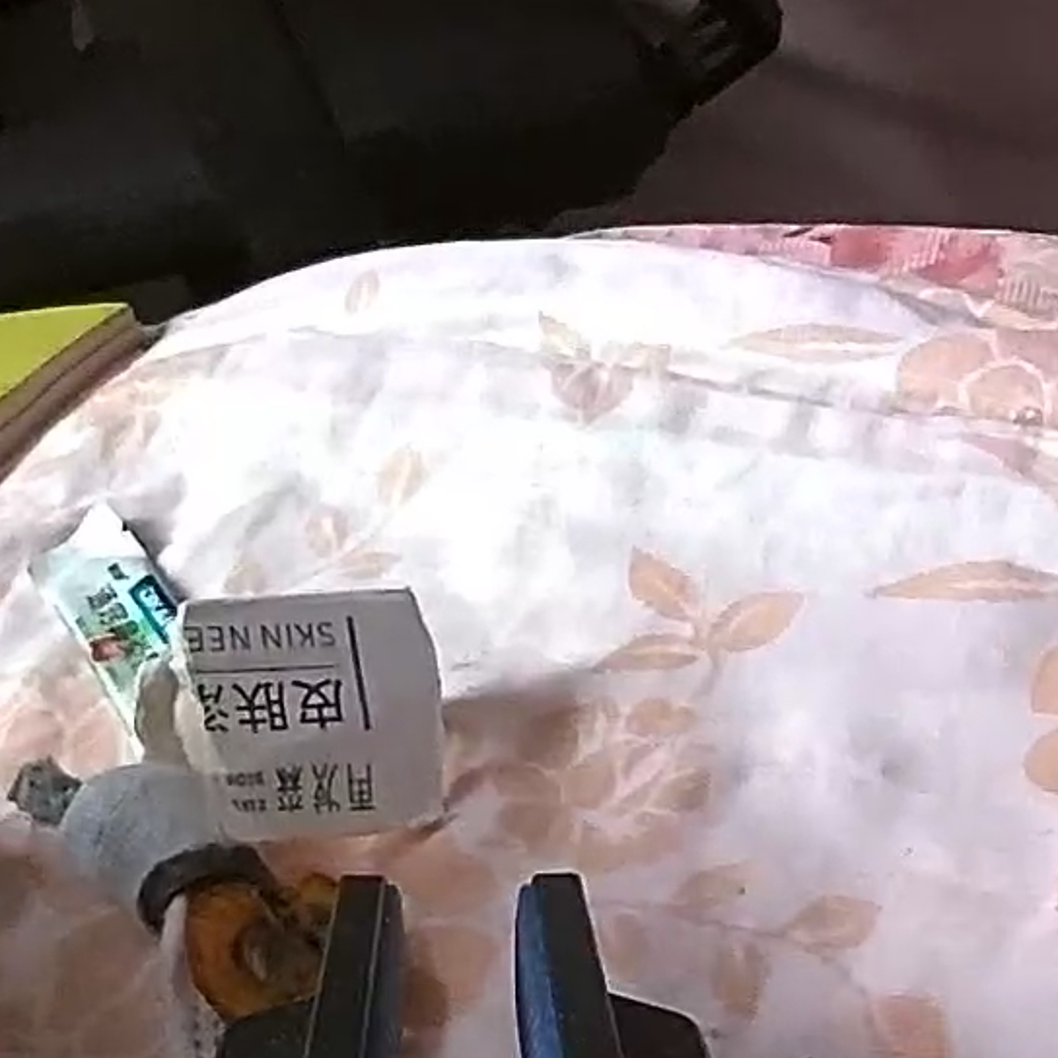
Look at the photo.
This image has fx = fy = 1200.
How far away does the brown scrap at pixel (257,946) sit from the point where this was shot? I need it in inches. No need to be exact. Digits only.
6
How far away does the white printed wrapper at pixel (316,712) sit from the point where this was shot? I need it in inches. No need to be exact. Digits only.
6
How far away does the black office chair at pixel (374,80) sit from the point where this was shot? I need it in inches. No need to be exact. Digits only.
22
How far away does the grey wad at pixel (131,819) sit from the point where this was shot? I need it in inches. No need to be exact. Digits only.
6
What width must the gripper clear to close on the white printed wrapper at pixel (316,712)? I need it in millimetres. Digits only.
35
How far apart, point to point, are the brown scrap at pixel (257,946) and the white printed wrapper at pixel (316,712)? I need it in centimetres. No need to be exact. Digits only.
3
